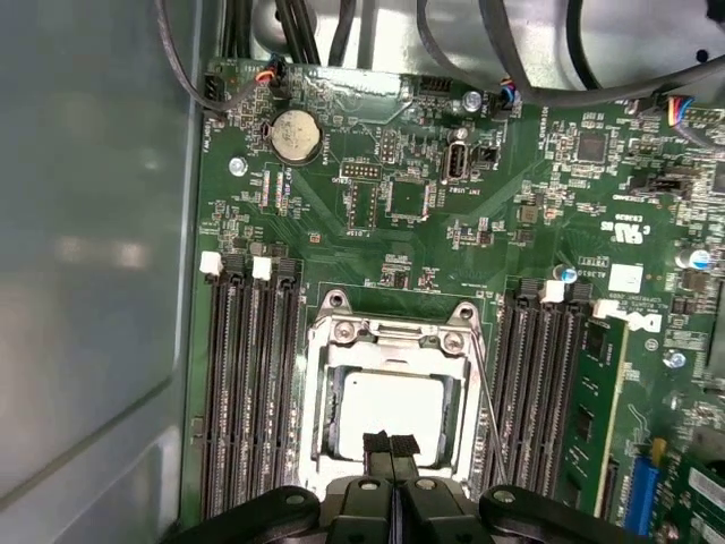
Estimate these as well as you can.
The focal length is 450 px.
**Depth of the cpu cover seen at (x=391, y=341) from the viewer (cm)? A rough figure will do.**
Maybe 19 centimetres.

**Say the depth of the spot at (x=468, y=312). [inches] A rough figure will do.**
That's 8 inches.

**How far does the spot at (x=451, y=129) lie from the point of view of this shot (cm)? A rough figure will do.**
19 centimetres or so.

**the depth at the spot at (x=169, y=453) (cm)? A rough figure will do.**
About 20 centimetres from the camera.

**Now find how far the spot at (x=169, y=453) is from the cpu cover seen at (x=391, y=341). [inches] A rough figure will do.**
The distance is about 4 inches.

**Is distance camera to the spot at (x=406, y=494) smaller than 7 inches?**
Yes.

